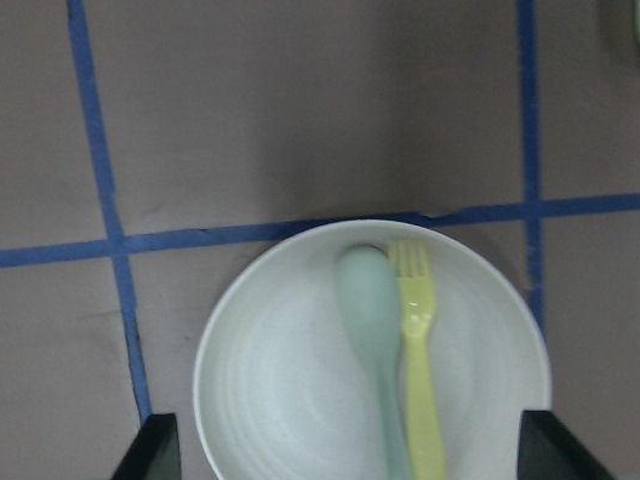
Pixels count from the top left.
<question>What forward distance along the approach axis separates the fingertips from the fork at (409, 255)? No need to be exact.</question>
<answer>17 centimeters.</answer>
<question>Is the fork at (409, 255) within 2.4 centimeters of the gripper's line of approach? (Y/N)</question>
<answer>N.</answer>
